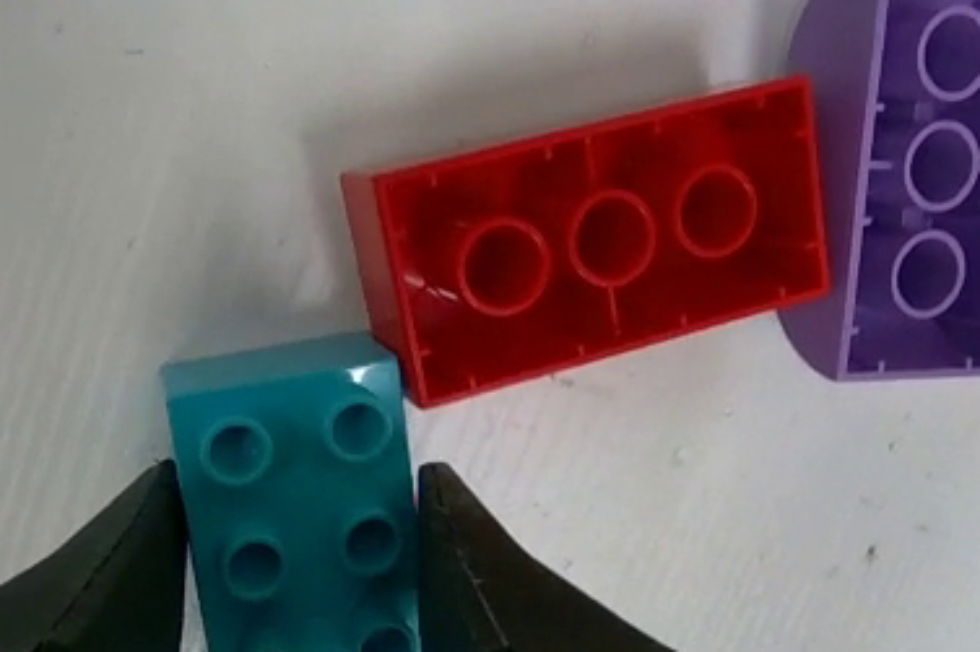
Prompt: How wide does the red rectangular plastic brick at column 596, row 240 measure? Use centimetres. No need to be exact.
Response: Around 3 centimetres across.

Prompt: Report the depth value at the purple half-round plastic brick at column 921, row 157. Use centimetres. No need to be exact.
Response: Roughly 16 centimetres.

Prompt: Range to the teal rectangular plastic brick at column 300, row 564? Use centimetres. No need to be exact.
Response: 14 centimetres.

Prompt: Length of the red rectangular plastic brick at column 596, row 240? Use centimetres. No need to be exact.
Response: It's about 7 centimetres long.

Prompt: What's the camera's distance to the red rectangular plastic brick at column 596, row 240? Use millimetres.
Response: It's about 143 millimetres away.

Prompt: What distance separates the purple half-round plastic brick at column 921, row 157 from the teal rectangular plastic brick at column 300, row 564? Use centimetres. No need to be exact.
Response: Looks like 11 centimetres.

